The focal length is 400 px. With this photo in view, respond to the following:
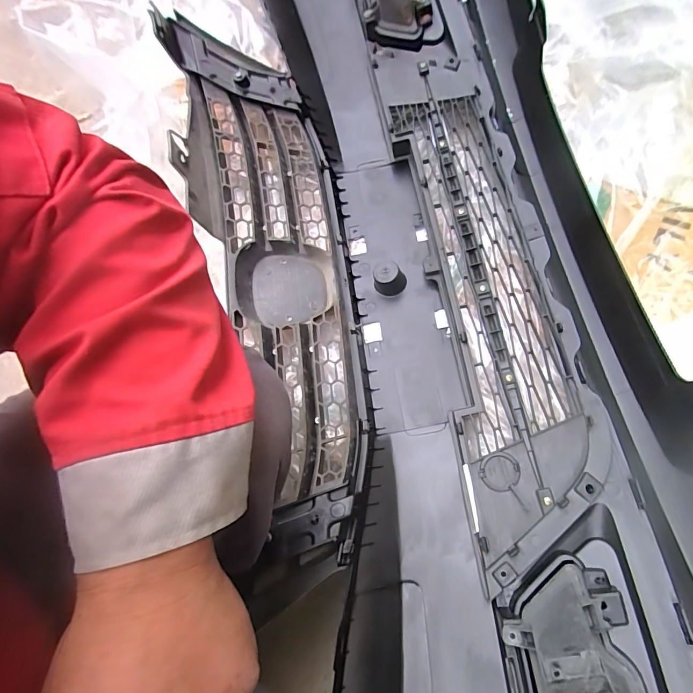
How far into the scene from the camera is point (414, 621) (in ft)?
1.385

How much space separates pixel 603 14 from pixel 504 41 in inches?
6.58

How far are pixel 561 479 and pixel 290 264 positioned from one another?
0.502m

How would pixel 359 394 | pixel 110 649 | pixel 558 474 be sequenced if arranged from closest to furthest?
pixel 110 649, pixel 558 474, pixel 359 394

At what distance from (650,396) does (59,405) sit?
0.584 meters

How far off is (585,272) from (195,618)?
25.11 inches

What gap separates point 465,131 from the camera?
70.9 centimetres

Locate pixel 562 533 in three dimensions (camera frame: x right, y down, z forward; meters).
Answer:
(0.246, 0.214, 0.410)

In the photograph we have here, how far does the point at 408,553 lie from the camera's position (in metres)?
0.470

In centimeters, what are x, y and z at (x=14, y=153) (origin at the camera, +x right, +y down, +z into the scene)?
(-15.3, -8.8, 21.5)

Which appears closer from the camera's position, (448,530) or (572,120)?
(448,530)

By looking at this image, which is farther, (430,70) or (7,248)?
(430,70)

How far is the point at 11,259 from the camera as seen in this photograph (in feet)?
0.709

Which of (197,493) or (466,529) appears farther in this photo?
(466,529)

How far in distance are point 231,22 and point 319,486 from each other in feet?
2.685

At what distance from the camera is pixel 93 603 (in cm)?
18.8

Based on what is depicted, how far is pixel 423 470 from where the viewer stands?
52.1 cm

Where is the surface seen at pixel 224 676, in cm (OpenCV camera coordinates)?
(-5.8, 16.2, 18.8)

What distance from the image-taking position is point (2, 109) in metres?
0.217

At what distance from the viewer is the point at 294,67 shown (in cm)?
79.1

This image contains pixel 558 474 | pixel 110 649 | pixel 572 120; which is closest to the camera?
pixel 110 649

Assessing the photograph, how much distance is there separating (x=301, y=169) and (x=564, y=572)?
0.718 meters

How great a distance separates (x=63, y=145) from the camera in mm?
228
